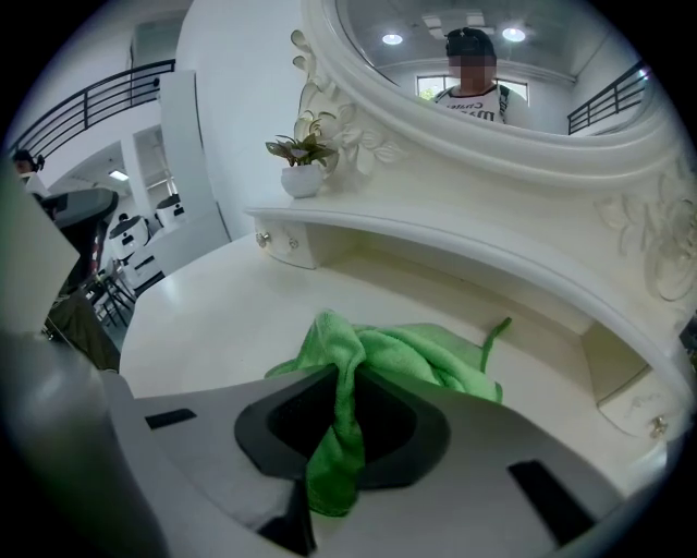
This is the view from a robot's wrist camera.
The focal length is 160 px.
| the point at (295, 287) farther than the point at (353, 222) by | 0.076 m |
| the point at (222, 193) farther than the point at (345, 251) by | 0.514 m |
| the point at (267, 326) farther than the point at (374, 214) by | 0.025 m |
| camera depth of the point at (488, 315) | 0.147 m |
